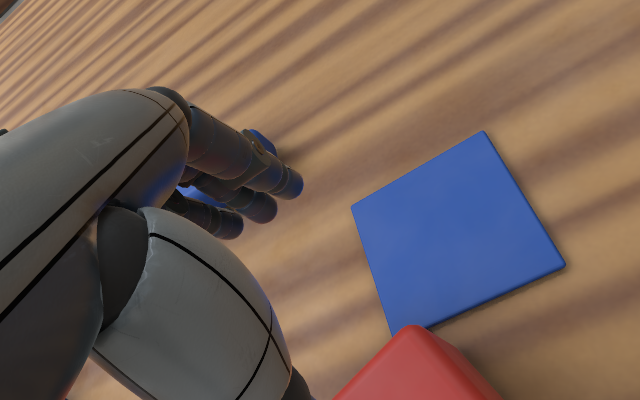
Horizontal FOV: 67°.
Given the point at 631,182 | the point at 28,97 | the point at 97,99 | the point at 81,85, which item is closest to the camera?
the point at 97,99

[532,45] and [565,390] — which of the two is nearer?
[565,390]

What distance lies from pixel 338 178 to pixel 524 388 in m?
0.183

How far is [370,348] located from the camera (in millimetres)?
284

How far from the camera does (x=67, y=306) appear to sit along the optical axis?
6.5 centimetres

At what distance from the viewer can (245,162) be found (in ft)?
0.522

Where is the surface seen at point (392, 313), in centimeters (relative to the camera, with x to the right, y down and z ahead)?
(4.2, 6.6, 28.1)

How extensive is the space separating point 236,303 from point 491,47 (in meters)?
0.303

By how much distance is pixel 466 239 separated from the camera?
0.276 m

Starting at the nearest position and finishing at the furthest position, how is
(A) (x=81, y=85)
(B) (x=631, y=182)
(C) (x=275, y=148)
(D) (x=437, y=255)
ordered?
(B) (x=631, y=182), (D) (x=437, y=255), (C) (x=275, y=148), (A) (x=81, y=85)

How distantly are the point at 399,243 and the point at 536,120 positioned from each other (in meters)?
0.109

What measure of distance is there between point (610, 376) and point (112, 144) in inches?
8.90

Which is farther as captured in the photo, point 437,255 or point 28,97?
point 28,97

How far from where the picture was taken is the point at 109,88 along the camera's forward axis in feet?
2.168

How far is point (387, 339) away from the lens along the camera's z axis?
280mm

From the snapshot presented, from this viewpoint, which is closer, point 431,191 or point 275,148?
point 431,191

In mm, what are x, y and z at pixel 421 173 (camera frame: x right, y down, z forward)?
(65, -17, 312)

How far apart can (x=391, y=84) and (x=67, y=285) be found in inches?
12.96

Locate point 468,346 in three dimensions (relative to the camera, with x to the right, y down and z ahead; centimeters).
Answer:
(7.7, 7.6, 25.4)

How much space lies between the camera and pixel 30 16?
1.079 m

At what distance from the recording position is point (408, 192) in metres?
0.311

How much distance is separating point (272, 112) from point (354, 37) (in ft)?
0.315

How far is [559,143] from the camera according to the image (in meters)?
0.274
